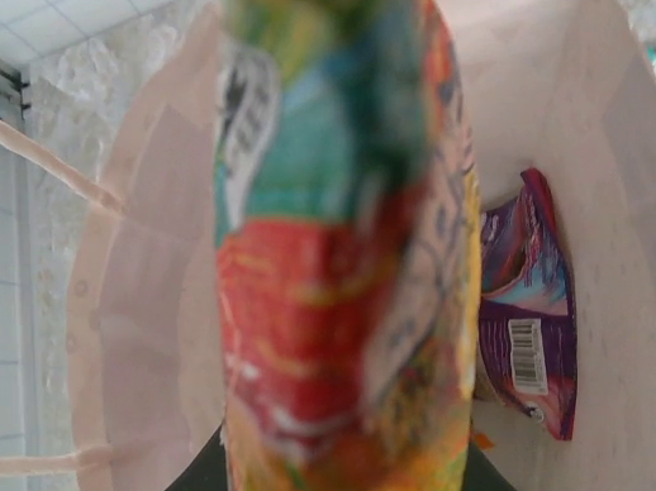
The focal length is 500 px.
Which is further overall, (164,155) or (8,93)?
(8,93)

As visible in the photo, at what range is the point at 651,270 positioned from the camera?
5.99 inches

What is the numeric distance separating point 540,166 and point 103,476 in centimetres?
22.2

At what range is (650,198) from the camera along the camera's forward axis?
14.1 centimetres

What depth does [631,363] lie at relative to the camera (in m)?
0.180

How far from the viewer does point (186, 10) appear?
50.6 cm

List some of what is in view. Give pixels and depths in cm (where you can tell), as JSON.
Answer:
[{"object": "red-green-yellow foil packet", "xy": [334, 300]}, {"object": "open white cartoon-printed paper bag", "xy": [638, 199], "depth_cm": 14.9}]

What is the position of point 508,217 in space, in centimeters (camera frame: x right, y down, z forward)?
(10.4, -1.7, 28.5)

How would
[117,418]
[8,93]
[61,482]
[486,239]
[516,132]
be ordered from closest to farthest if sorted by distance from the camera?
[117,418]
[516,132]
[486,239]
[61,482]
[8,93]

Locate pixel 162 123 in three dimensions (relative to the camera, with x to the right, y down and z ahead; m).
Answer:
(-0.057, -0.042, 0.171)

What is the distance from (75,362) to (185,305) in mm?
55

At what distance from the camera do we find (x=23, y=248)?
20.45 inches

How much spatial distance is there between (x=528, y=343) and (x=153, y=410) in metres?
0.193

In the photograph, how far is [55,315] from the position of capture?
0.469 m

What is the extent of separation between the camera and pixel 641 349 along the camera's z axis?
170 millimetres

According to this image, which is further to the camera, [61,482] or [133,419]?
[61,482]

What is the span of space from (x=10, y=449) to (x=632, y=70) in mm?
572

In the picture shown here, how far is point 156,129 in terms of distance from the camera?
170 mm
